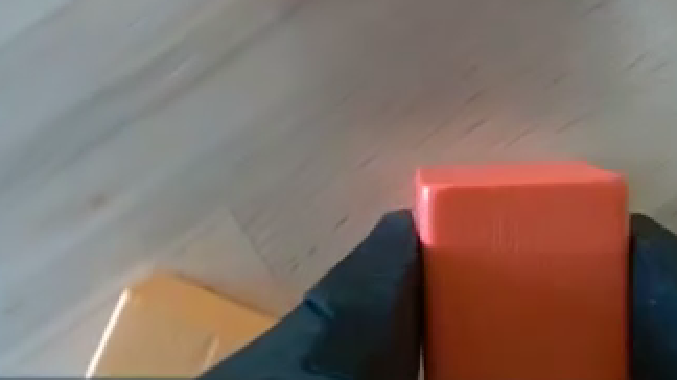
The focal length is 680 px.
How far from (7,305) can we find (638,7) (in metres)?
0.121

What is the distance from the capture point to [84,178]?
0.406ft

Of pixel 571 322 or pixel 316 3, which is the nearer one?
pixel 571 322

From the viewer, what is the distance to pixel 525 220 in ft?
0.290

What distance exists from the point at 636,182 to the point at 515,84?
0.093 ft

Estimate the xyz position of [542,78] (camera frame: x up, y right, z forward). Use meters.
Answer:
(0.020, 0.036, 0.114)

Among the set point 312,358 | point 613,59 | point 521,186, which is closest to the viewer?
point 312,358

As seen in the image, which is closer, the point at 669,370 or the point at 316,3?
the point at 669,370

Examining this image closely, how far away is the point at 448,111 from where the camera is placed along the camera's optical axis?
0.117m

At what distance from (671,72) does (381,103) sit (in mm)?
52

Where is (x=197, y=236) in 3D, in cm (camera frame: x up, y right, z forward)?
(-0.8, -2.3, 12.3)

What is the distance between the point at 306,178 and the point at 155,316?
32mm

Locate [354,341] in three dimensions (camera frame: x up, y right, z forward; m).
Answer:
(-0.015, 0.002, 0.068)

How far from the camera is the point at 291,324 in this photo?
0.238ft

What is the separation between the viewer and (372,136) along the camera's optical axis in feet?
0.389

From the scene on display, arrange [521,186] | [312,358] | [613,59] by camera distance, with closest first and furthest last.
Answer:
1. [312,358]
2. [521,186]
3. [613,59]

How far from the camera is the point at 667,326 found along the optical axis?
7.5 centimetres

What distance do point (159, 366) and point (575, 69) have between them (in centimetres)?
8.4

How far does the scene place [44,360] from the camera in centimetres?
12.9

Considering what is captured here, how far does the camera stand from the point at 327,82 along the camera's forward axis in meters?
0.118

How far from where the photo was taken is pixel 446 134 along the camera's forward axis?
0.385 feet

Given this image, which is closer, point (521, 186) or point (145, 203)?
point (521, 186)
